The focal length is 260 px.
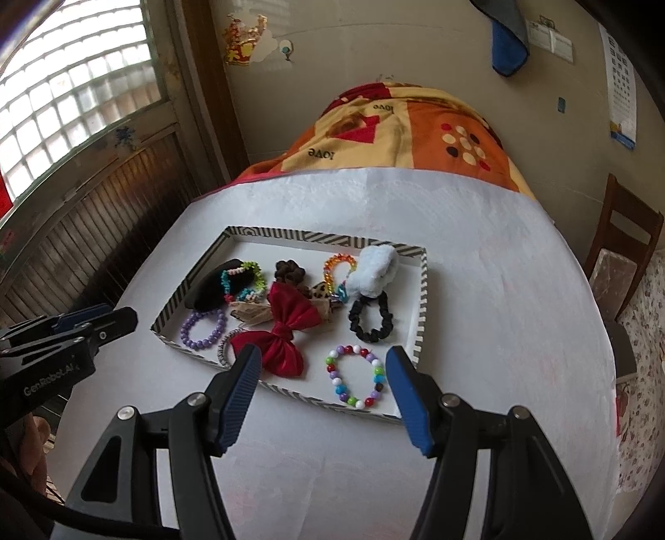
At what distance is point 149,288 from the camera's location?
0.393 meters

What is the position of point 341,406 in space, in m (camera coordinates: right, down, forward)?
(0.018, 0.110, 0.208)

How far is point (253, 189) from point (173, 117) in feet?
1.237

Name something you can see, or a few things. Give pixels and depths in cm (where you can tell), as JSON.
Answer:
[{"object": "striped tray", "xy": [422, 305], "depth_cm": 27.7}, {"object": "multicoloured bead bracelet", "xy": [356, 376]}]

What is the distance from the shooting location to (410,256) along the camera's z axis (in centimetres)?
34.0

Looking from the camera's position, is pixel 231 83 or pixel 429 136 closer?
pixel 429 136

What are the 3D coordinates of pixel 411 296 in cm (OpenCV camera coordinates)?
(11.7, 1.7, 31.6)

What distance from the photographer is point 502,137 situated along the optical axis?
48.7 cm

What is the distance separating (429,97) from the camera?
46.9 centimetres

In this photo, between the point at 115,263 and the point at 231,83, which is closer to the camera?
the point at 115,263

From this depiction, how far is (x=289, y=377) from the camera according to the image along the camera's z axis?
26.5 cm

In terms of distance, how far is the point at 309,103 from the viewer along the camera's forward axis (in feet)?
1.991

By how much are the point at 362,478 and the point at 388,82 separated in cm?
79.5

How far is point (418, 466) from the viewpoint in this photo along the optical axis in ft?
0.606

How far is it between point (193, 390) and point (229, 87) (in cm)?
84.5

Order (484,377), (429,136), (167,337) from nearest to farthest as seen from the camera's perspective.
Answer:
1. (484,377)
2. (167,337)
3. (429,136)

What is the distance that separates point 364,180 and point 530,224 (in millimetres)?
320

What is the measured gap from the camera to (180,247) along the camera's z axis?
0.456 meters
